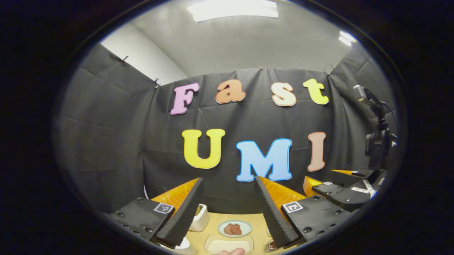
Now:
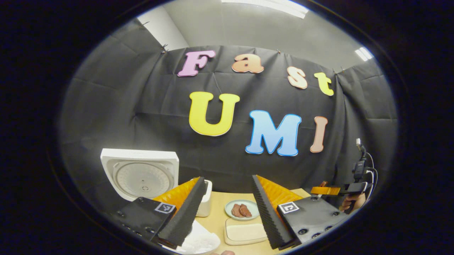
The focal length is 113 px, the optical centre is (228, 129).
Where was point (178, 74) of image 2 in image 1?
[171, 112]
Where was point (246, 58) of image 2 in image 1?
[228, 85]
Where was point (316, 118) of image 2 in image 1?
[310, 135]
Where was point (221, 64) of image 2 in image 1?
[205, 97]
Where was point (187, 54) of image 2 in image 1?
[175, 89]
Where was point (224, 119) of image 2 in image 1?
[213, 154]
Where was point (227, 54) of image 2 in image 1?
[210, 85]
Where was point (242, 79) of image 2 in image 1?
[226, 110]
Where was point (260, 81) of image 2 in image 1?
[243, 109]
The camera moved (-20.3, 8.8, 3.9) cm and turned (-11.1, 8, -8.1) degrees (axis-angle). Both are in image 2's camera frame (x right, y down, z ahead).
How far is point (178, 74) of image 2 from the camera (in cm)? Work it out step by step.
Same point in image 1: (171, 112)
Lens distortion: too large to triangulate
Estimated depth ~ 79.3 cm
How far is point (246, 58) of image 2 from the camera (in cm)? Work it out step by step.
Same point in image 1: (228, 85)
Lens distortion: too large to triangulate
Estimated depth ~ 78.3 cm
